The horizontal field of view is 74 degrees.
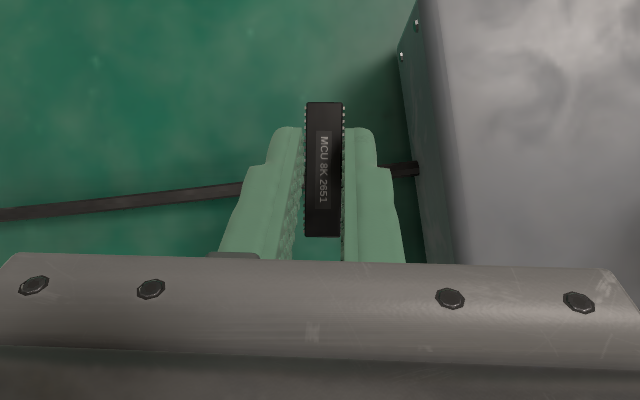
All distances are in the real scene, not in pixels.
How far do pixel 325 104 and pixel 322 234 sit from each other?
50mm

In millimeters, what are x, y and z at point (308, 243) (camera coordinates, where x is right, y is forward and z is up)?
(-8, 282, -29)

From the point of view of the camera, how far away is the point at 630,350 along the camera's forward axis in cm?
6.2

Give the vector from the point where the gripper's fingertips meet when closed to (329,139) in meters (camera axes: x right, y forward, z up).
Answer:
(0.002, 0.000, 0.004)

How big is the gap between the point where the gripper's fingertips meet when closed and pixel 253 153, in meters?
0.127

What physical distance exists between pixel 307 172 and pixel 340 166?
0.013 m

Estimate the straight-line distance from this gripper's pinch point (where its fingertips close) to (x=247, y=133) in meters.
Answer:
0.130

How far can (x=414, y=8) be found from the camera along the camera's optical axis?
0.649 ft

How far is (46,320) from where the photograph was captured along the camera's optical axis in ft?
0.223

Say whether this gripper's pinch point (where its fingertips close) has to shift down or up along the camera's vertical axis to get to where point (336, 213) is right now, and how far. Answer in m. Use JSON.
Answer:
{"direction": "down", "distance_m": 0.024}

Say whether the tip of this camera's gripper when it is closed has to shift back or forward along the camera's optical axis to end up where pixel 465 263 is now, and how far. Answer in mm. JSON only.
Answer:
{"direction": "forward", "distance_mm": 26}

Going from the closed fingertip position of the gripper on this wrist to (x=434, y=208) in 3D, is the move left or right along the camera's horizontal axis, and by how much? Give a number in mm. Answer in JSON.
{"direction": "right", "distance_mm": 58}

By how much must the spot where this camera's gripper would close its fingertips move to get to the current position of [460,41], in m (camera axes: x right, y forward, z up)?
(0.059, 0.021, 0.049)

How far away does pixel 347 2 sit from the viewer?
10.75 inches

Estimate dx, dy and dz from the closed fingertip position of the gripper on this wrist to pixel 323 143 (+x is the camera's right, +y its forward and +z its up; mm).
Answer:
(0, 1, 3)

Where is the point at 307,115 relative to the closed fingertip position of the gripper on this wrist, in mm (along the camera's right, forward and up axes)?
(-6, 1, 14)

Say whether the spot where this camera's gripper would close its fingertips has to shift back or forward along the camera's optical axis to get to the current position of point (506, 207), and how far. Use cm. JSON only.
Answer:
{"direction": "forward", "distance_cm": 2.3}

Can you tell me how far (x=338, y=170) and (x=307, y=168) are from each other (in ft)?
0.039

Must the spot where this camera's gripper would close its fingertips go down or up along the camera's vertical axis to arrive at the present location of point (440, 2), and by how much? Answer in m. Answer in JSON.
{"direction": "up", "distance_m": 0.066}

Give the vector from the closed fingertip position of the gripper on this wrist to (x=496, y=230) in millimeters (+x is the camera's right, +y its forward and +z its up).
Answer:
(76, 24, -32)
